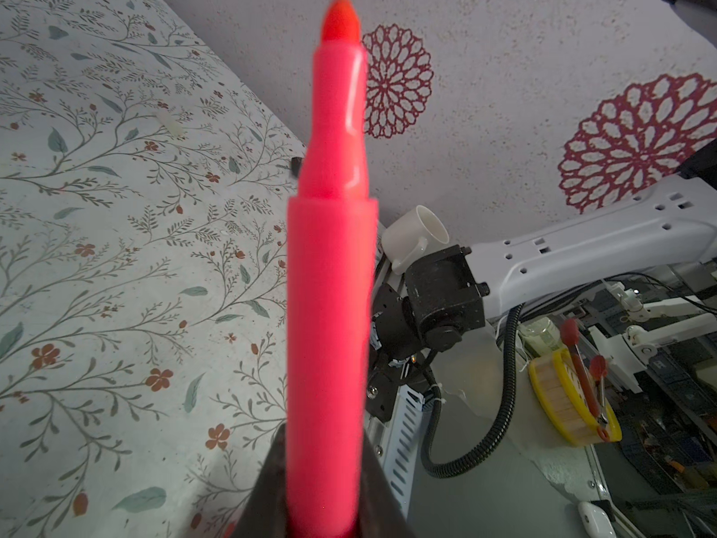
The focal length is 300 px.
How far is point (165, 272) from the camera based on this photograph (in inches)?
10.60

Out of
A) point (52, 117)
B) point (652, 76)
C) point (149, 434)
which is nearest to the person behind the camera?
point (149, 434)

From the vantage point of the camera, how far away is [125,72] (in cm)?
37.3

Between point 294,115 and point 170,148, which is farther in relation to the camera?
point 294,115

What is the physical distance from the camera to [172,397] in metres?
0.222

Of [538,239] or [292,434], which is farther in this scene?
[538,239]

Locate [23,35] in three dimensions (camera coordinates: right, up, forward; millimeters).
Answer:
(-384, 252, 298)

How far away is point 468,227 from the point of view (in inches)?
24.81

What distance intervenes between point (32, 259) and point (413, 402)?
0.413 m

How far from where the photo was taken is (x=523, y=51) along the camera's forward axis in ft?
1.588

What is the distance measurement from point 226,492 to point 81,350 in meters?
0.145

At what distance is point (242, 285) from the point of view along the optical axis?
320 millimetres

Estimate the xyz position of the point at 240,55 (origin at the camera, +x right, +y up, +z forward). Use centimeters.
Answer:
(-24.7, 41.7, 59.9)

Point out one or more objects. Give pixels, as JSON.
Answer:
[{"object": "pink-red pen", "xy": [328, 279]}]

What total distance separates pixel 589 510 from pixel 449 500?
30.6 cm

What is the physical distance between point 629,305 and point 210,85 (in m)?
1.218

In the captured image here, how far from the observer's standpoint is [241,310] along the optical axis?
0.999 feet

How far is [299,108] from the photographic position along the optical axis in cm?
61.8
